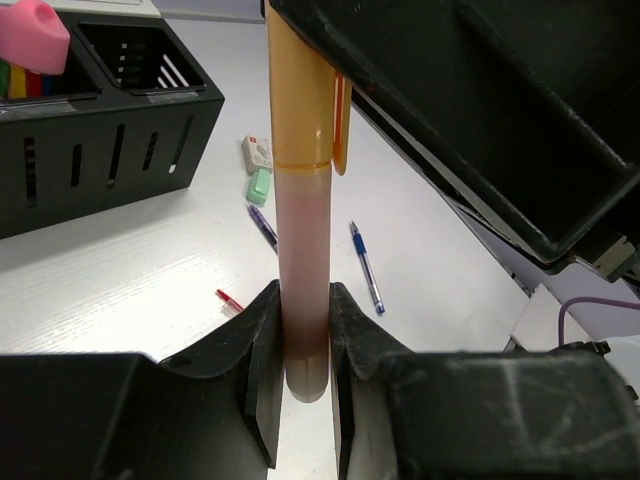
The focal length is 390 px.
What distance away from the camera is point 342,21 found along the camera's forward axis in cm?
7.0

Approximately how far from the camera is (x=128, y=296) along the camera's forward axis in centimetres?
34.2

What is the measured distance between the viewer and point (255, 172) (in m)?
0.495

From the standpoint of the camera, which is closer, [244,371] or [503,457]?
[503,457]

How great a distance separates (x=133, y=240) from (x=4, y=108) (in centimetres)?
15.8

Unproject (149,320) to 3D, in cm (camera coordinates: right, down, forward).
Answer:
(-15.2, 6.5, 34.0)

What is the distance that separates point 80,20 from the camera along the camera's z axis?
0.310m

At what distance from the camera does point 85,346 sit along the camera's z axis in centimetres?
30.4

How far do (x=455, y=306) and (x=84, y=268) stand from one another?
465mm

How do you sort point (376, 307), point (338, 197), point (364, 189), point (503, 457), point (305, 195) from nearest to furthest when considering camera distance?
point (503, 457) → point (305, 195) → point (376, 307) → point (338, 197) → point (364, 189)

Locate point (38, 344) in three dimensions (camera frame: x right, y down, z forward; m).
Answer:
(-0.213, 0.074, 0.289)

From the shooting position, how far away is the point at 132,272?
35.5cm

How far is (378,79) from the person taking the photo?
0.074 meters

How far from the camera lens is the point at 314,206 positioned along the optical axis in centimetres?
9.5

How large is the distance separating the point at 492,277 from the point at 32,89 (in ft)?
2.121

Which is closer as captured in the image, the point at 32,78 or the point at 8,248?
the point at 32,78

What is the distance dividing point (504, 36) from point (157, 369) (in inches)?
3.13

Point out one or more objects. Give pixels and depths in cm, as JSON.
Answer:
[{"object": "orange-capped marker", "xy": [303, 230], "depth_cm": 9.8}]
